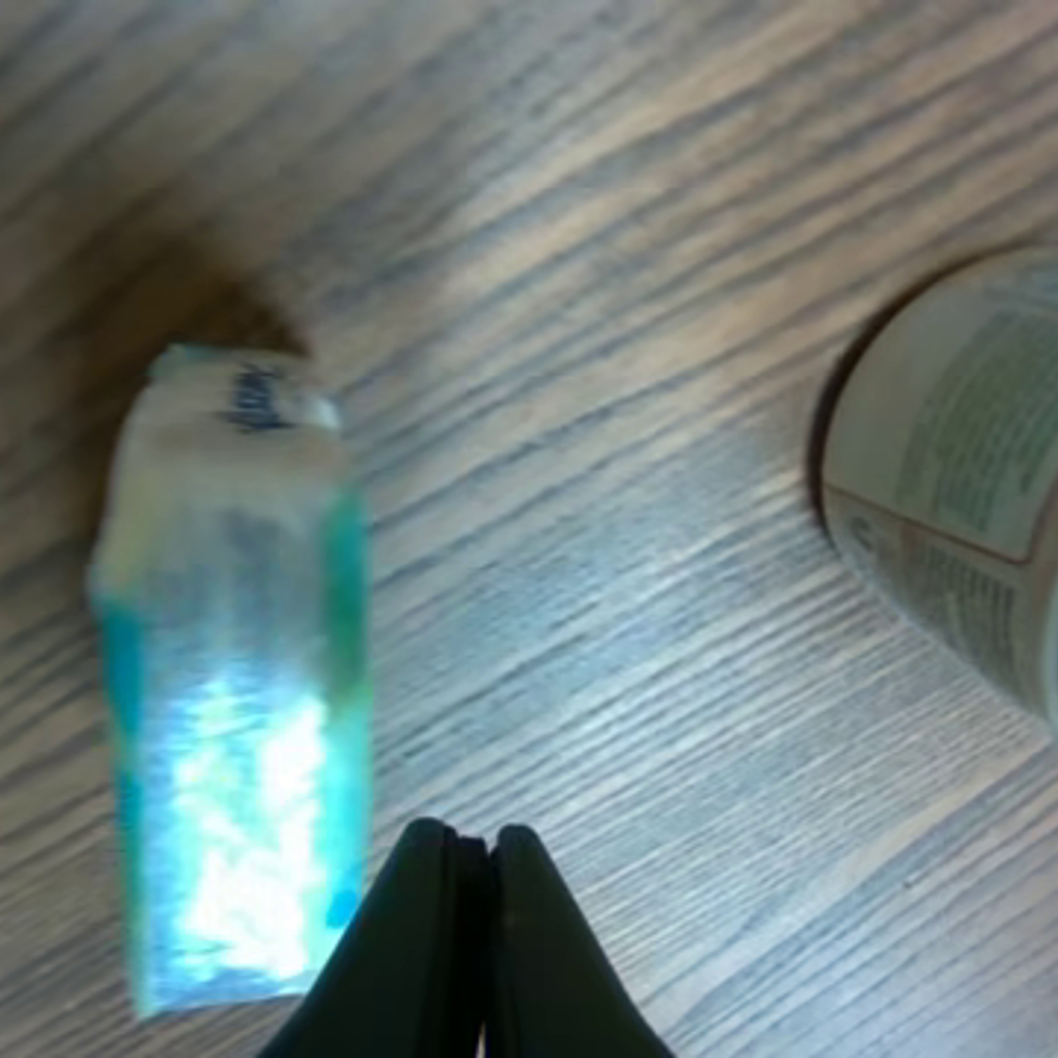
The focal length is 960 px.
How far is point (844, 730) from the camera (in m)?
0.20
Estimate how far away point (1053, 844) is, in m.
0.23
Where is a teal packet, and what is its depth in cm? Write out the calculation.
Position in the image: (227, 574)
Edge pixels: (106, 685), (364, 669)
Size in the image = √((364 − 106)² + (685 − 669)²) = 258 px
True size ≈ 2.8 cm
Depth = focal length × true size / size in the image = 960 × 2.8 / 258 = 10.4 cm
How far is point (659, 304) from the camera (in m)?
0.15
